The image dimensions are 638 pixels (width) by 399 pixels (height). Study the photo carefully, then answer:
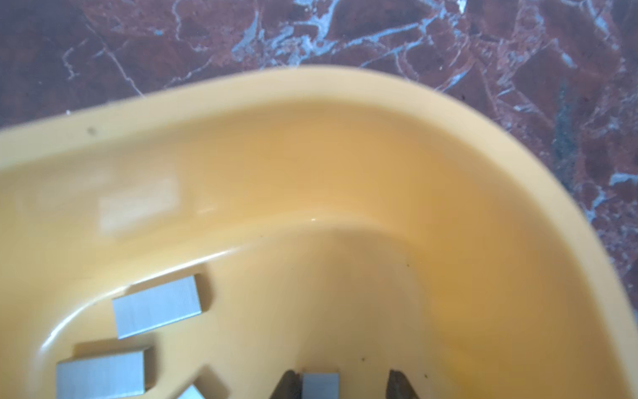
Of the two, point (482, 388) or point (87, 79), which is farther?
point (87, 79)

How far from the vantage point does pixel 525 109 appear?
0.389 ft

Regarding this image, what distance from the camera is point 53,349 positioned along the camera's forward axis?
9.8 cm

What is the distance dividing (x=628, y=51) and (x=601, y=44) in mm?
13

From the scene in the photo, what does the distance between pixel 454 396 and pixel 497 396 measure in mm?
24

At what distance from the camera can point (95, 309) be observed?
0.10m

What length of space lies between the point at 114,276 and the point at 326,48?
114 millimetres

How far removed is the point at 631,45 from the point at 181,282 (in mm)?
212

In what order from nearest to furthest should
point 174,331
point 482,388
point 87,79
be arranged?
point 482,388
point 174,331
point 87,79

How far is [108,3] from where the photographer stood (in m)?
0.13

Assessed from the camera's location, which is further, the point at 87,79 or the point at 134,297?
the point at 87,79

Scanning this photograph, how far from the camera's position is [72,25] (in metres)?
0.13

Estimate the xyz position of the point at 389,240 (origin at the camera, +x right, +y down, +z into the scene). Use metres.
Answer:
(0.026, 0.014, 0.101)

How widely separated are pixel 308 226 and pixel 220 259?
3.3cm

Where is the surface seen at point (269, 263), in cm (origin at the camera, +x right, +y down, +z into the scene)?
(-1.7, 2.2, 10.3)

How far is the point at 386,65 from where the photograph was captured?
0.12 meters

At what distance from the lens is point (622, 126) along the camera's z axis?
117 millimetres

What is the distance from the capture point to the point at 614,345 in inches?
1.52

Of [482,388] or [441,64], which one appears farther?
[441,64]

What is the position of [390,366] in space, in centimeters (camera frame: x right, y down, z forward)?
(2.6, 5.6, 9.5)

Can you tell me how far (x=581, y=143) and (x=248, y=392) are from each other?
16.2 centimetres

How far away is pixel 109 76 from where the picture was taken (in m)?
0.12

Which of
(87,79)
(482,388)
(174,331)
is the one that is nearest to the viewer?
(482,388)
